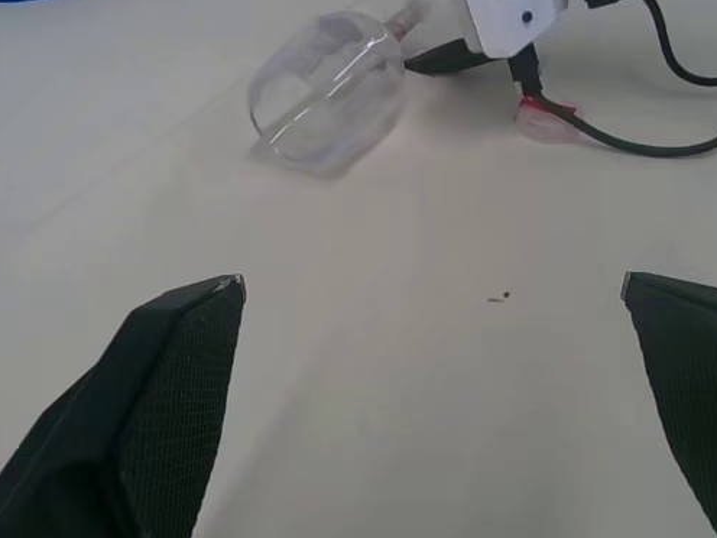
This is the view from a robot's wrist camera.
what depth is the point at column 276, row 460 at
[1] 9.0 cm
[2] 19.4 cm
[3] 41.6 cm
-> 2
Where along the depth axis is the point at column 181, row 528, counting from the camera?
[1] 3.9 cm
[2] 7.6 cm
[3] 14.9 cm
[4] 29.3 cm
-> 2
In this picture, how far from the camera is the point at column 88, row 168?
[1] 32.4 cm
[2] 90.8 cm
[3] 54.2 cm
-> 1
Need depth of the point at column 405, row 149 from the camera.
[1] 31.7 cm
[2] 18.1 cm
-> 1
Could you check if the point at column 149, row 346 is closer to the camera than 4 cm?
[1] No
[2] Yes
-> 1
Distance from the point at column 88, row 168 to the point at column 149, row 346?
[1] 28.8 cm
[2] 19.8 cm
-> 1
